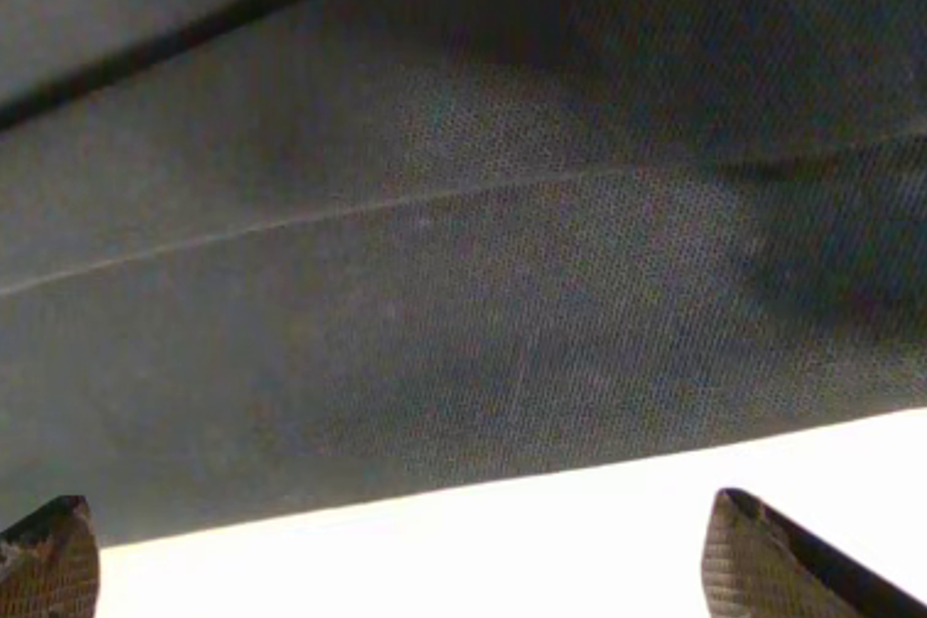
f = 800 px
For the arm to point straight at the dark fabric located at (x=687, y=172), its up/down shift in the gripper's own frame is 3.4cm up.
Seen from the wrist camera, the dark fabric located at (x=687, y=172) is offset from the fingertips by 4.5cm right.
Along the tool axis, the dark fabric located at (x=687, y=172) sits beyond the tool tip by 4.5cm.
